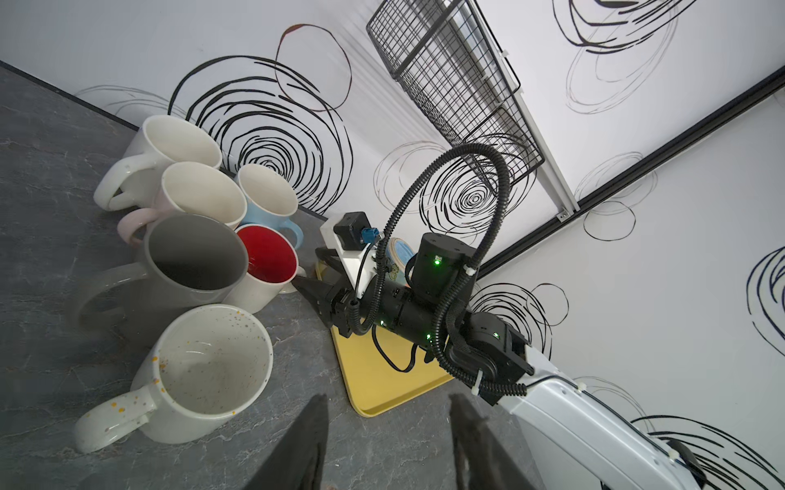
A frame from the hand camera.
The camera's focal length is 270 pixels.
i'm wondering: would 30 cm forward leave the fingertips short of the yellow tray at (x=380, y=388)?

no

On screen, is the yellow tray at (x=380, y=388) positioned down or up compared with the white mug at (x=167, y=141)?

down

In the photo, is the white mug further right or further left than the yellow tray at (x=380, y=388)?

left

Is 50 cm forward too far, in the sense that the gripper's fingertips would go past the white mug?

yes

